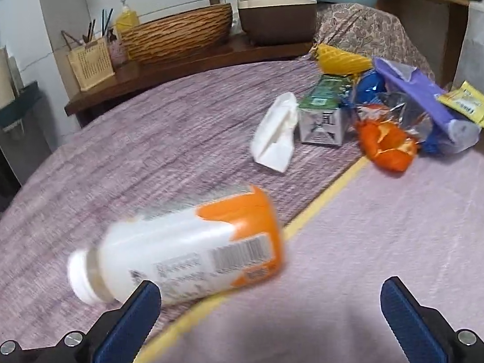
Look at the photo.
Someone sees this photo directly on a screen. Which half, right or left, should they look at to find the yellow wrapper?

right

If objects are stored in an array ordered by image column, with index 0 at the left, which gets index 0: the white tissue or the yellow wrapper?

the white tissue

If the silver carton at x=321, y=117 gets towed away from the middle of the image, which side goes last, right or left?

left

